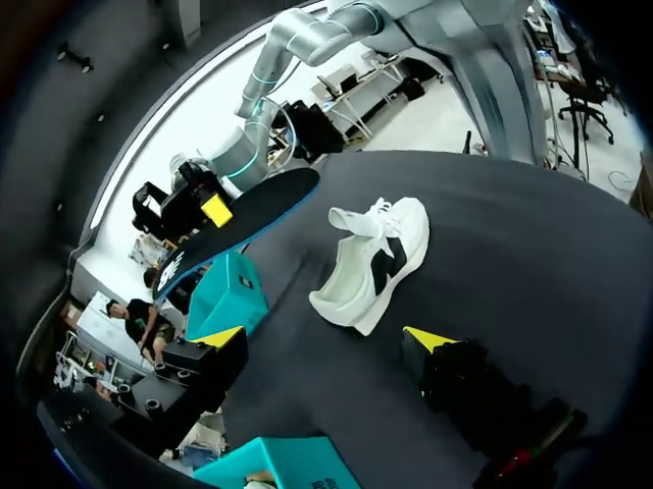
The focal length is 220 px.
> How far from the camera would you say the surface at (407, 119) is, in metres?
2.467 m
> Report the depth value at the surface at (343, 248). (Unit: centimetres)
37.2 cm
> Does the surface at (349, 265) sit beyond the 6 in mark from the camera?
yes
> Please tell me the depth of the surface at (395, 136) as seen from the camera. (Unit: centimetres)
238.7 cm
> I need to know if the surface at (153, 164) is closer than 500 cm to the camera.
yes
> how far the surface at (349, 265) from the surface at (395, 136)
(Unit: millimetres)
2650 mm
